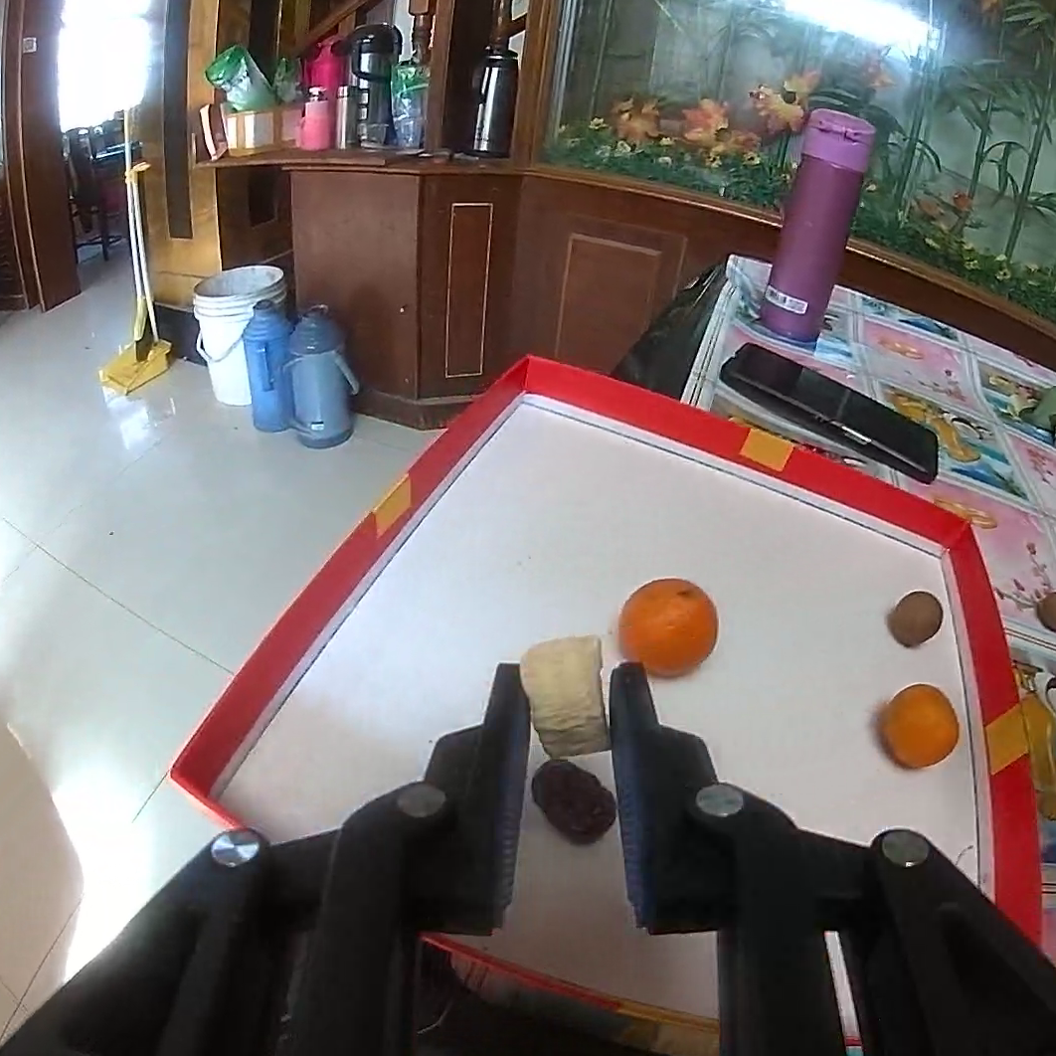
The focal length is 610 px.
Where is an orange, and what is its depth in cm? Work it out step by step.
Position in the image: (666, 621)
Opposite edges: (618, 627), (717, 627)
Size in pixels = 717 - 618 = 99 px
Actual size: about 3.3 cm
Distance = focal length * actual size / size in pixels = 610 * 3.3 / 99 = 20.3 cm
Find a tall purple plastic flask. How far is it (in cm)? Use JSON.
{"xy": [837, 141], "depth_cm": 40.9}
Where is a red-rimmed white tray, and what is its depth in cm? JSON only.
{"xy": [573, 487], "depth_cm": 28.2}
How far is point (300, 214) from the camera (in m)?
1.37
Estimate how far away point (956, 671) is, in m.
0.24
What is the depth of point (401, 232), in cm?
132.6
